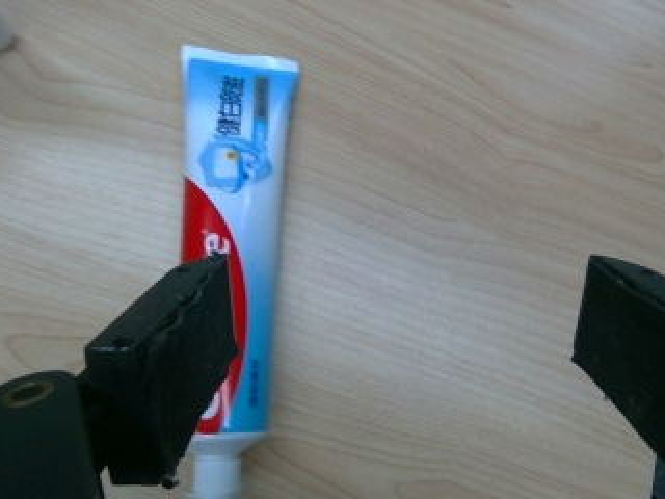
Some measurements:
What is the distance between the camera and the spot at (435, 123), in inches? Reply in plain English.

The picture puts the spot at (435, 123) at a depth of 9.8 inches.

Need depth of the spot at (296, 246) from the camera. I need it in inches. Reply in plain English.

The distance between the lens and the spot at (296, 246) is 8.7 inches.

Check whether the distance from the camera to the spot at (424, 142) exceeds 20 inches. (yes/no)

No.

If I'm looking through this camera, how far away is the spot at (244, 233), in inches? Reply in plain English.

The distance between the lens and the spot at (244, 233) is 7.6 inches.

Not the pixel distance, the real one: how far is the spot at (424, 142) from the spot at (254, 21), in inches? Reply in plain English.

From the spot at (424, 142) to the spot at (254, 21) it is 4.6 inches.

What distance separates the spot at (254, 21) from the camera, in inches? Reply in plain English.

The distance between the camera and the spot at (254, 21) comes out to 10.0 inches.

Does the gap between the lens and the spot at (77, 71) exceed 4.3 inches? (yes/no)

Yes.

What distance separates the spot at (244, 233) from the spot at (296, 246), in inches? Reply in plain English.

From the spot at (244, 233) to the spot at (296, 246) it is 1.4 inches.

